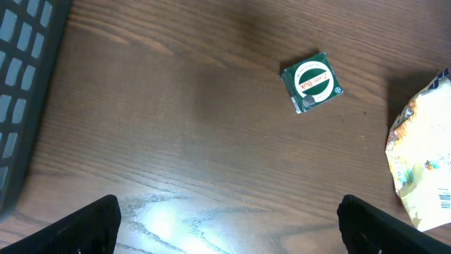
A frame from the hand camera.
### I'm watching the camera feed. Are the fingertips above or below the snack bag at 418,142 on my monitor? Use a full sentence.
The fingertips appear below the snack bag at 418,142 in the photo.

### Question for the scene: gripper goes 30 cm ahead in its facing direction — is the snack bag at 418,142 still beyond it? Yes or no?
No.

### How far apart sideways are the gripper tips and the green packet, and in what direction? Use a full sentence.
To be in line with the green packet, the fingertips should slide 10.9 cm right.

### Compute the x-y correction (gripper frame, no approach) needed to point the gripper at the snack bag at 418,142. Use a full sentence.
The sideways and vertical offset from the gripper's axis to the snack bag at 418,142 is 26.4 cm right and 8.3 cm down.

